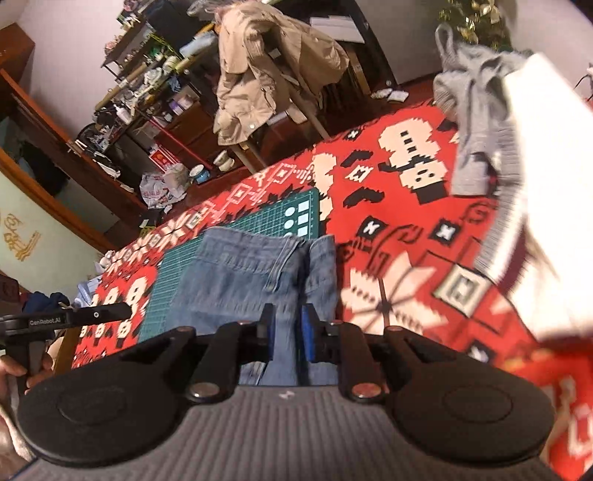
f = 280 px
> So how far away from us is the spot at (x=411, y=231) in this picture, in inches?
8.1 in
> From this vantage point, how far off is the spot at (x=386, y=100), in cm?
123.1 cm
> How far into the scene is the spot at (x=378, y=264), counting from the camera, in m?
0.208 m
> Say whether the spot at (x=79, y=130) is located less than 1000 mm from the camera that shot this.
no
